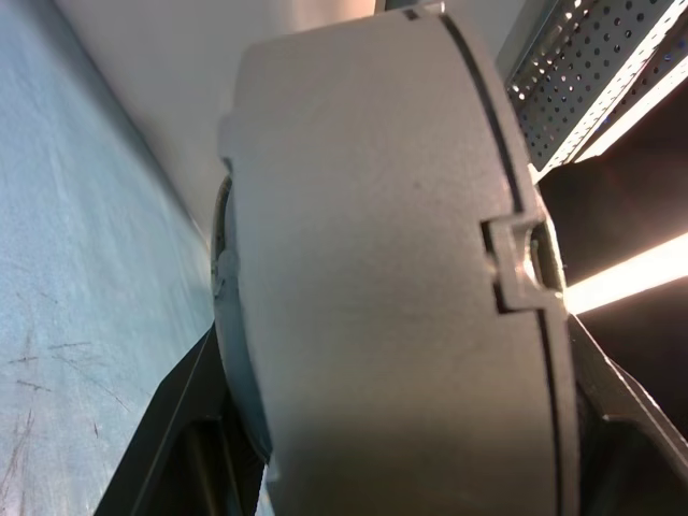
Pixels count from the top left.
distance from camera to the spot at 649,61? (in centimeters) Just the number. 59.8
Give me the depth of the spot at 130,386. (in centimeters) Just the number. 31.4
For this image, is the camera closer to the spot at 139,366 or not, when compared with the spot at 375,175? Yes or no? No.
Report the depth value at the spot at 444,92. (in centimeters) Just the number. 6.2
